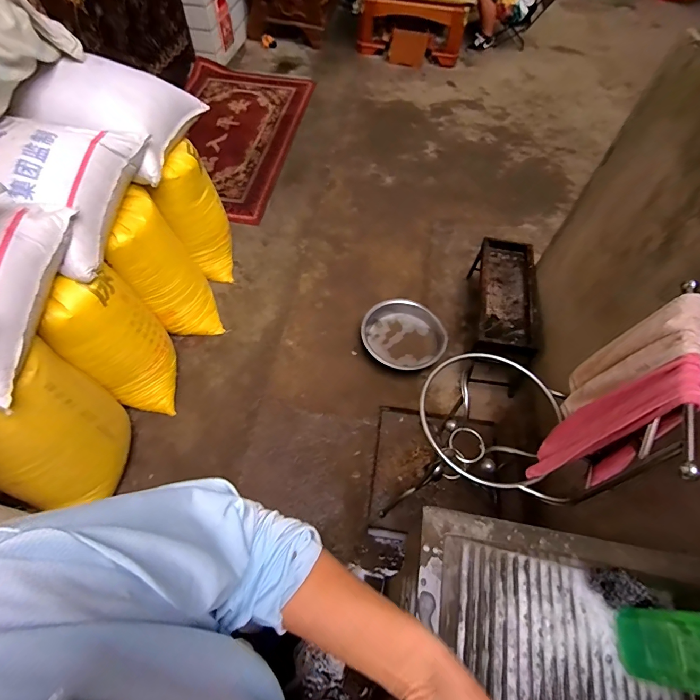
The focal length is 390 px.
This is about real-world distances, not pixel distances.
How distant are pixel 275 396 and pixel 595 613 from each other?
4.382 ft

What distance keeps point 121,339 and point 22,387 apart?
376 mm

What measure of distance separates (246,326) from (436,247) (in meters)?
1.17

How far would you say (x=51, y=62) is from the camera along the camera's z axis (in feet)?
4.17

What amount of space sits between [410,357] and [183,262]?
1.06 meters

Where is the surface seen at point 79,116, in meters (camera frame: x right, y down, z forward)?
(-0.911, -0.786, 1.323)

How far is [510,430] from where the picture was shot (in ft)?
5.54

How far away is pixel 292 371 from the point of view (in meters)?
1.80

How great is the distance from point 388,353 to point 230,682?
5.251 feet

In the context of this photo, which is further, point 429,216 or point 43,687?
point 429,216

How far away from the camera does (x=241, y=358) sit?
1795 mm

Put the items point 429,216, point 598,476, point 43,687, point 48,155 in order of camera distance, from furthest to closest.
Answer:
point 429,216 > point 48,155 > point 598,476 > point 43,687

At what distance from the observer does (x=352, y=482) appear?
5.109 feet

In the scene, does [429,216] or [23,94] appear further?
[429,216]

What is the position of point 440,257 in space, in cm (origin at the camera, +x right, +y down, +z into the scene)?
(52.3, -53.5, 228.4)

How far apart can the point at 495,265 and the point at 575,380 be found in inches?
41.59

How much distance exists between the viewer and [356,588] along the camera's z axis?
0.34 meters

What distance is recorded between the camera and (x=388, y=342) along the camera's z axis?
1.86m

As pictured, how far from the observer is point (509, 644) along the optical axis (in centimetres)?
59.9

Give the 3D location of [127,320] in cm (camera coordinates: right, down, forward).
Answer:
(-77.0, -10.2, 136.2)

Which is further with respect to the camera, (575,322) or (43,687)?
(575,322)

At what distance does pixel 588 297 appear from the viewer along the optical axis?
4.192 feet

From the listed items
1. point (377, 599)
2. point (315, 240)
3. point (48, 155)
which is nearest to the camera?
point (377, 599)
